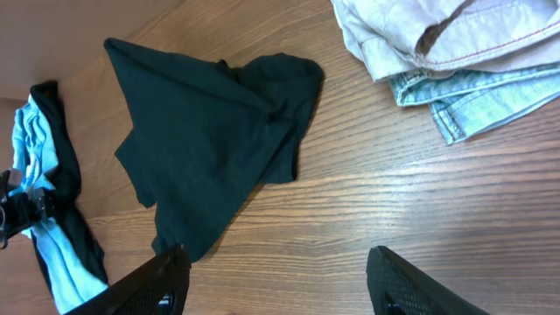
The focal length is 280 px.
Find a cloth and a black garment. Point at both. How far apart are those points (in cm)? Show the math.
Cloth: pixel (477, 100), depth ~ 25.1 cm
Black garment: pixel (220, 116), depth ~ 39.3 cm
Offset across the image ~ 25.7 cm
Depth offset = 39.3 - 25.1 = 14.2 cm
Straight-line distance = sqrt(offset across the image**2 + depth offset**2) = sqrt(25.7**2 + 14.2**2) = 29.4 cm
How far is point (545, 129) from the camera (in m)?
0.249
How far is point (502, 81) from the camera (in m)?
0.240
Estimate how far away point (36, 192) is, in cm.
58.4
